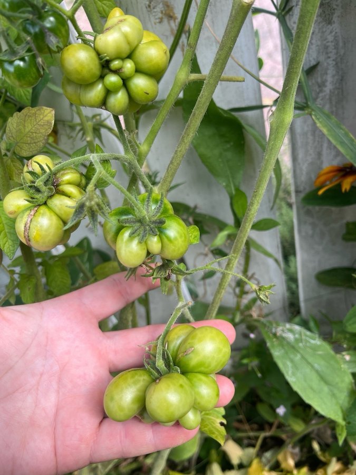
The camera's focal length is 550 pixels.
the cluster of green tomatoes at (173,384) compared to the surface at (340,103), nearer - the cluster of green tomatoes at (173,384)
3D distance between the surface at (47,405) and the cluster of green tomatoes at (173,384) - 13 cm
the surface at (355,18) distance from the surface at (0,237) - 29 cm
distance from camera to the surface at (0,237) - 32 cm
